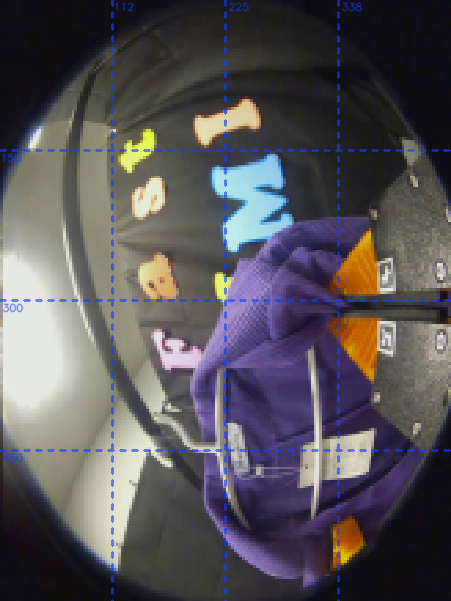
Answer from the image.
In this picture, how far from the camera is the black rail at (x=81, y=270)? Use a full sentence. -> The range from the camera to the black rail at (x=81, y=270) is 10.1cm.
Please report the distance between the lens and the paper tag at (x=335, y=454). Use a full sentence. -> From where the picture was taken, the paper tag at (x=335, y=454) is about 11.3cm away.
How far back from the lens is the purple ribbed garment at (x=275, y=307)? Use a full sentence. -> The depth at the purple ribbed garment at (x=275, y=307) is 10.5cm.
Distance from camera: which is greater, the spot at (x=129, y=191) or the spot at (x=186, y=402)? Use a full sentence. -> Between the spot at (x=129, y=191) and the spot at (x=186, y=402), the one lying at greater depth is the spot at (x=186, y=402).
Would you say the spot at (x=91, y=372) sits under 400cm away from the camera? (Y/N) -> Y.
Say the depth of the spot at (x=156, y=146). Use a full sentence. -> Looking through the camera, the spot at (x=156, y=146) is about 62.6cm away.
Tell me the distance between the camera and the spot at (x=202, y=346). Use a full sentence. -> The spot at (x=202, y=346) lies at roughly 91.0cm from the camera.
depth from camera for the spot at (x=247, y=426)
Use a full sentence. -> The range from the camera to the spot at (x=247, y=426) is 14.4cm.
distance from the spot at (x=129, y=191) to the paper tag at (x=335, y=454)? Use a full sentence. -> Between the spot at (x=129, y=191) and the paper tag at (x=335, y=454), the distance is 111.7cm.
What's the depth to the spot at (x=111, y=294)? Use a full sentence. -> Looking through the camera, the spot at (x=111, y=294) is about 212.3cm away.
